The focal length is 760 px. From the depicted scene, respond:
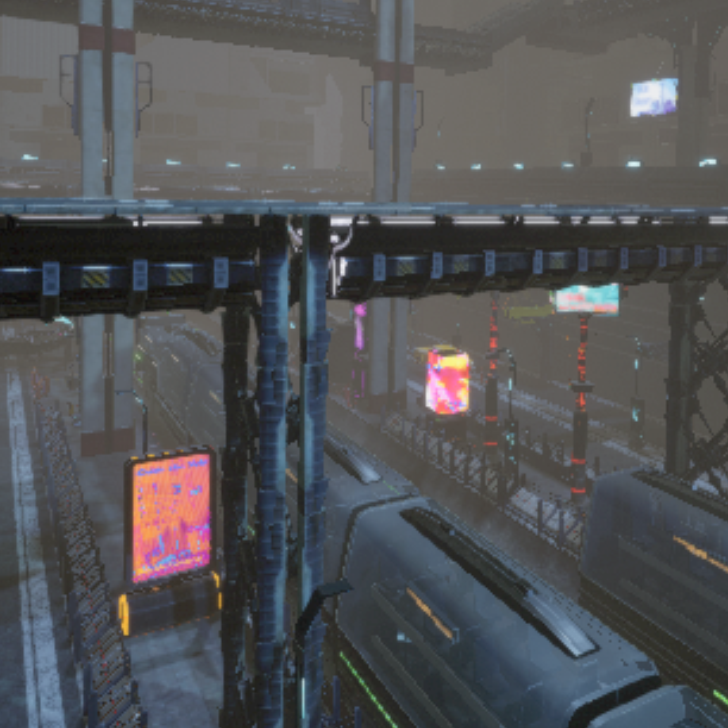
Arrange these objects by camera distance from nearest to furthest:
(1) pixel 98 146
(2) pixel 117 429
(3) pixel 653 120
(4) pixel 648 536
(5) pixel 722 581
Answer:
(5) pixel 722 581 → (4) pixel 648 536 → (1) pixel 98 146 → (2) pixel 117 429 → (3) pixel 653 120

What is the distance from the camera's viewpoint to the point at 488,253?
53.7ft

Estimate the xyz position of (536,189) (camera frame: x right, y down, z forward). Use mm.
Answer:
(11964, -12143, 50189)

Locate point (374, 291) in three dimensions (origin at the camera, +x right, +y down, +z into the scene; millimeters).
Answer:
(290, -1580, 15797)

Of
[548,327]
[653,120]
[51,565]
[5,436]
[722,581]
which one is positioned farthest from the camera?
[653,120]

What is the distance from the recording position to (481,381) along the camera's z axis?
49.6 m

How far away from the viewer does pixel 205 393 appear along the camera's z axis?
34246 mm

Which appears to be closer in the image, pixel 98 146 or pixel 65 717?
pixel 65 717

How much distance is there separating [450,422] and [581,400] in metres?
9.45

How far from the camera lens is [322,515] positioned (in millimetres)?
16336

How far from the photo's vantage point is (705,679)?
18.0m

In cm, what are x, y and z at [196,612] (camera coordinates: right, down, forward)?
(-451, 677, 2421)

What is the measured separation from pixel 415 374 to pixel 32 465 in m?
23.4

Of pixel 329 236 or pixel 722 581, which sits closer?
pixel 329 236

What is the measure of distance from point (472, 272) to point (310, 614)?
7476 millimetres

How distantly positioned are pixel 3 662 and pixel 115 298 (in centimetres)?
1333

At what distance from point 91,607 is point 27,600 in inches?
111

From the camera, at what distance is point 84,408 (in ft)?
121

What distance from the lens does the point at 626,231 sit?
17707mm

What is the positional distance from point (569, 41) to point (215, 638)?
140 feet

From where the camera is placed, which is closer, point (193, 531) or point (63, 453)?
point (193, 531)

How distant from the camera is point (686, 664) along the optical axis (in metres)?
18.3

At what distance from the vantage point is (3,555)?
2879 cm
